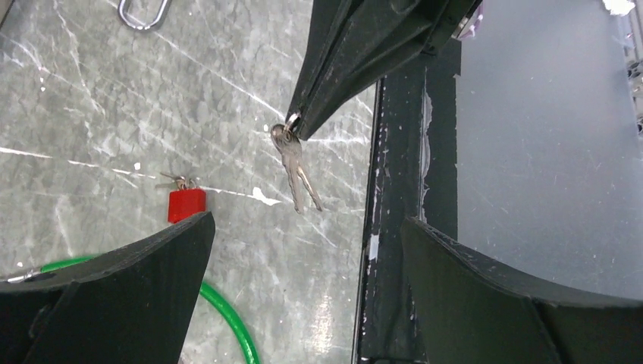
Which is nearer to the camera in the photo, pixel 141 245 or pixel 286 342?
pixel 141 245

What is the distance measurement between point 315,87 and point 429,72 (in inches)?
15.25

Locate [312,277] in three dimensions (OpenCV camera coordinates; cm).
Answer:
(-0.9, 10.2, 35.7)

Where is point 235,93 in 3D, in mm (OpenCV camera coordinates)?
(-101, -107, 388)

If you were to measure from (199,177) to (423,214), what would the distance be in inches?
10.59

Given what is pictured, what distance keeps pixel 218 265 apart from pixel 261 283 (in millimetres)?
48

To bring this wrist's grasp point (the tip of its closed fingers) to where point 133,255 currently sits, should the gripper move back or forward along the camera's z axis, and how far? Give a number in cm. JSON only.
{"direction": "back", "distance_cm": 5.6}

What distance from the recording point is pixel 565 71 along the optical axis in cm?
57.1

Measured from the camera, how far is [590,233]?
487 millimetres

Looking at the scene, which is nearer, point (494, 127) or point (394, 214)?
point (394, 214)

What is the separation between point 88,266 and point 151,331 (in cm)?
2.7

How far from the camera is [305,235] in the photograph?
0.367 meters

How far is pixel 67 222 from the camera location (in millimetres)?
306

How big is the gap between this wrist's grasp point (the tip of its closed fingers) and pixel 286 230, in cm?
21.8

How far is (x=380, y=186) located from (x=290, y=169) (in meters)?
0.264

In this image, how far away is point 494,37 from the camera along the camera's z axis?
1.770 feet

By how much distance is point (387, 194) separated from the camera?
40.9cm

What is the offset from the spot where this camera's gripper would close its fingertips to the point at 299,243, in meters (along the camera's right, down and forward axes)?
(-0.017, 0.048, 0.214)

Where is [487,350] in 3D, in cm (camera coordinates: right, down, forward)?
(3.8, 3.8, 7.3)

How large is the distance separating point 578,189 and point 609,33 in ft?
1.245

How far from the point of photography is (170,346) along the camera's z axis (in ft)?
0.357

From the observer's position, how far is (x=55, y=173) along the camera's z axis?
0.314 metres

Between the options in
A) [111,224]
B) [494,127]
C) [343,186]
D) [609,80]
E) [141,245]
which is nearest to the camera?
[141,245]

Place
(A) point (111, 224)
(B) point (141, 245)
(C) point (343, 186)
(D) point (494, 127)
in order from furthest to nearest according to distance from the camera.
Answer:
1. (D) point (494, 127)
2. (C) point (343, 186)
3. (A) point (111, 224)
4. (B) point (141, 245)

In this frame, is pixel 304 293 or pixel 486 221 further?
pixel 486 221

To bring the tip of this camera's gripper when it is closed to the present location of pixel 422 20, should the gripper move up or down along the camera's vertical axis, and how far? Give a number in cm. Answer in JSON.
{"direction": "up", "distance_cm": 8.9}

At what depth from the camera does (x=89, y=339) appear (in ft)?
0.229
